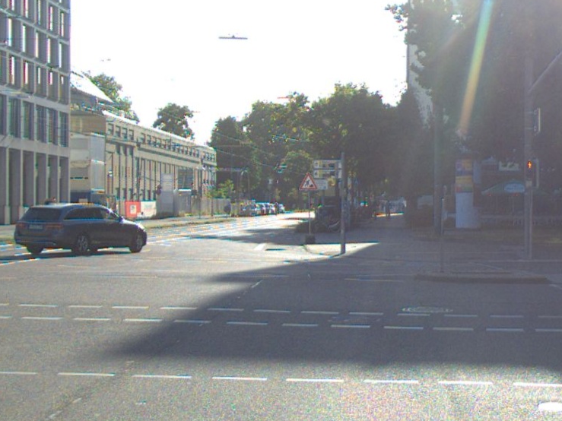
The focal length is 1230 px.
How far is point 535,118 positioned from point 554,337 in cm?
3046

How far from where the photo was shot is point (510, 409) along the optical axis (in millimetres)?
9858

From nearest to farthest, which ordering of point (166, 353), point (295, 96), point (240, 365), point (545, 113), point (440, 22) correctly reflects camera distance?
point (240, 365) → point (166, 353) → point (545, 113) → point (440, 22) → point (295, 96)

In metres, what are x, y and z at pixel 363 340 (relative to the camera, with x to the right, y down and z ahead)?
(0.98, 1.48, 14.58)

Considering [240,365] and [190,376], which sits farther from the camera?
[240,365]

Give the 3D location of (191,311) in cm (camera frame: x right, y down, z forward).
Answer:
(-128, 139, 1805)

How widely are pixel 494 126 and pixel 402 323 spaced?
2955 centimetres

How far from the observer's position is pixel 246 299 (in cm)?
2052

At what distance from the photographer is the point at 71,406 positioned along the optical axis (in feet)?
32.2

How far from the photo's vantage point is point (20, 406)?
9.72 meters

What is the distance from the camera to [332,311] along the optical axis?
18480 millimetres

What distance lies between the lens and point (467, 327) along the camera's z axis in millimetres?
16249

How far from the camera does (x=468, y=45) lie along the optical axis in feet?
155

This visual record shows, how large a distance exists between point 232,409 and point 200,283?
14.2m

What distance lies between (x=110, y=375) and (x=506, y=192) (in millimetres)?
66142

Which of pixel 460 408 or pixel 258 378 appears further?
pixel 258 378

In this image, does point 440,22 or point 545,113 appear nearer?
point 545,113

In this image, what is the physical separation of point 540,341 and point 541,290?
7427mm

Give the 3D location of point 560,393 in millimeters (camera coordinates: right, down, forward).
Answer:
(2436, 1528, 10545)

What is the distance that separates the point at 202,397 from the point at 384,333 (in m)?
5.49

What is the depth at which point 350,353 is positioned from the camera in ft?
43.9

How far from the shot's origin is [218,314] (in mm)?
17708

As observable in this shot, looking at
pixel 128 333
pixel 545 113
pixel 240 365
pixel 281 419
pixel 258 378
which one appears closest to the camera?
pixel 281 419
